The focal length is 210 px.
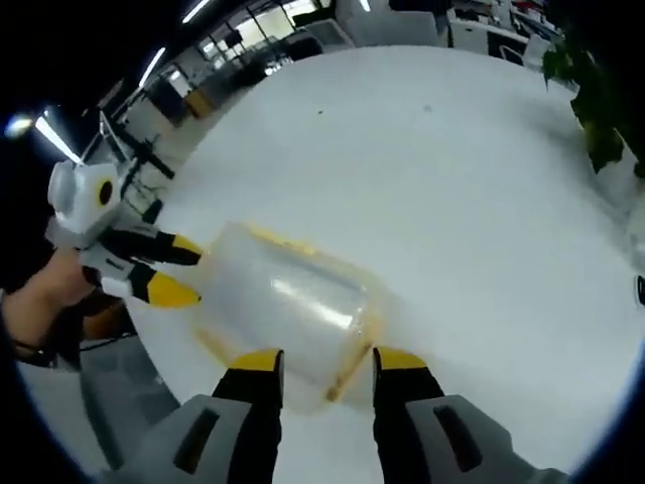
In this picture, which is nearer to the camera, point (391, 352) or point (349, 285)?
point (391, 352)

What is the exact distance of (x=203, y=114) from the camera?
358.0 cm

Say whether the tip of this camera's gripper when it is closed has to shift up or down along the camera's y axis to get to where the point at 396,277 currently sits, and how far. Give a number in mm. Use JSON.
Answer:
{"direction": "up", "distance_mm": 26}

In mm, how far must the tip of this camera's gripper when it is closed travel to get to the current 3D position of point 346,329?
72

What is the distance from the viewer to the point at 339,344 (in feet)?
0.627

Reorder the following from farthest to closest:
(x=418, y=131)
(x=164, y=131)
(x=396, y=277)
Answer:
(x=164, y=131) > (x=418, y=131) > (x=396, y=277)

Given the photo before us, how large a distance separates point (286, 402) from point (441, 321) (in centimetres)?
17.6

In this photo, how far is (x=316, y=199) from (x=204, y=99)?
5.031m

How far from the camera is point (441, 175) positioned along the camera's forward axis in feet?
0.747

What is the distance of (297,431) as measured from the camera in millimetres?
160

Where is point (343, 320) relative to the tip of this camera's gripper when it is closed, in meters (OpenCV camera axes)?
(0.006, 0.015, 0.073)

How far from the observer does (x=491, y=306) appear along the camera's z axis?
0.154 metres

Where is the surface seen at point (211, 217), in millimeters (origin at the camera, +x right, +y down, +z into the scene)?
(-210, -56, 348)

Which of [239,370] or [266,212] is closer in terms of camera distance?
[239,370]

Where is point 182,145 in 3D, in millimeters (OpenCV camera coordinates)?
(-2745, -1969, 3073)

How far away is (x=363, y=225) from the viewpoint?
0.775ft

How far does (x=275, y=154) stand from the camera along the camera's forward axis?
35.9cm

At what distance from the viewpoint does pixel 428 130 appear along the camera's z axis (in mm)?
266

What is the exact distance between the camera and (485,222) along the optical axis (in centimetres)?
18.6

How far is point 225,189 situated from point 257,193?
99mm

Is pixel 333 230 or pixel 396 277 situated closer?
pixel 396 277

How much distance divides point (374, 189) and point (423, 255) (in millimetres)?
104

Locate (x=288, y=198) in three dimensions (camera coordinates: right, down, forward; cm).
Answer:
(-5.3, -7.1, 29.5)

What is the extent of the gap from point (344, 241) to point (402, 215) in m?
0.072

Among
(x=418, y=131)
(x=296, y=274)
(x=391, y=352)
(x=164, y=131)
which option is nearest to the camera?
(x=391, y=352)

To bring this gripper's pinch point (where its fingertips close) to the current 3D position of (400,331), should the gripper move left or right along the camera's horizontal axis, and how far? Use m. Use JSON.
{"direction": "right", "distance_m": 0.058}

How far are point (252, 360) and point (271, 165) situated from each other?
33.1 cm
